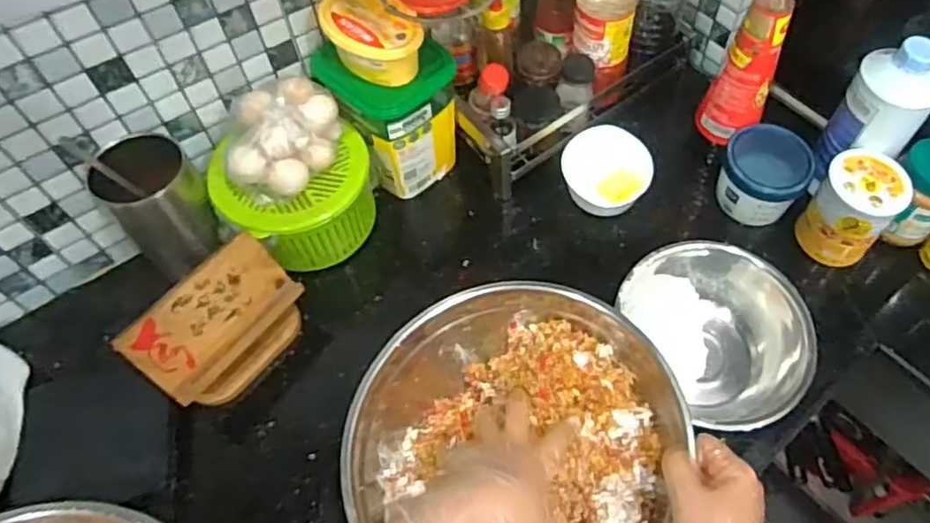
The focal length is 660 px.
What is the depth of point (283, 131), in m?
0.624
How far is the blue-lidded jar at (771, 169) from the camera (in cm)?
78.5
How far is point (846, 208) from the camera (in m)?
0.712
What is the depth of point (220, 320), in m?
0.605
